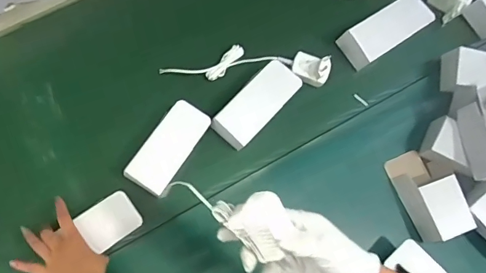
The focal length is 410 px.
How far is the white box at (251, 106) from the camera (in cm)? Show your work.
Edges: (291, 69), (222, 138)
True size ≈ 15.3 cm
Size in the image = √((291 − 222)² + (138 − 69)²) = 98 px
Distance from the camera = focal length × true size / size in the image = 410 × 15.3 / 98 = 64.0 cm
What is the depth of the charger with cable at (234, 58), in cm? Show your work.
Edges: (160, 69), (328, 79)
True size ≈ 27.3 cm
Size in the image = √((328 − 160)² + (79 − 69)²) = 168 px
Distance from the camera = focal length × true size / size in the image = 410 × 27.3 / 168 = 66.6 cm
